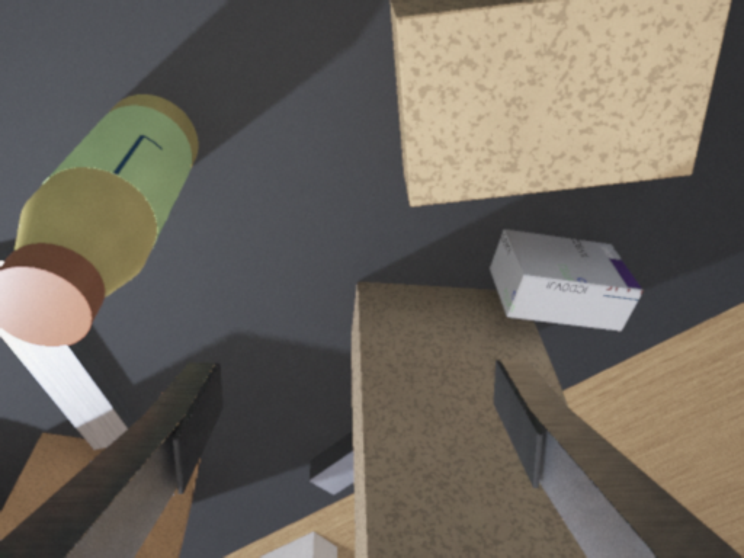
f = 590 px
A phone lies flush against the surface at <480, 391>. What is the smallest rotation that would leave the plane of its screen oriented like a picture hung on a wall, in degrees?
0

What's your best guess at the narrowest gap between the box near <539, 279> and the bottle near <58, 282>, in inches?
6.3

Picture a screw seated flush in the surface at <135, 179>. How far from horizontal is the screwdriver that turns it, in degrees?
0

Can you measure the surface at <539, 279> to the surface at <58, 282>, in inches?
8.0

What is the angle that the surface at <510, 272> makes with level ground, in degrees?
90

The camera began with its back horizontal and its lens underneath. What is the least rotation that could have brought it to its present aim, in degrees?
36

